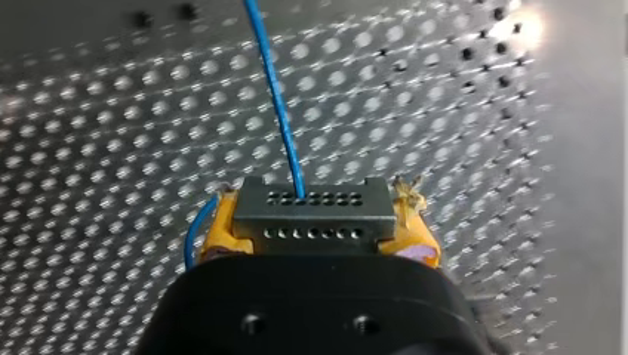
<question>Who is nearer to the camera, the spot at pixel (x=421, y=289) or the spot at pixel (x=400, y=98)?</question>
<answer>Comparing the spot at pixel (x=421, y=289) with the spot at pixel (x=400, y=98), the nearer to the camera is the spot at pixel (x=421, y=289).</answer>
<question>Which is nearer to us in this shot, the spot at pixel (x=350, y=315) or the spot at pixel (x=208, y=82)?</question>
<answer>From the camera's viewpoint, the closer of the spot at pixel (x=350, y=315) and the spot at pixel (x=208, y=82) is the spot at pixel (x=350, y=315).</answer>
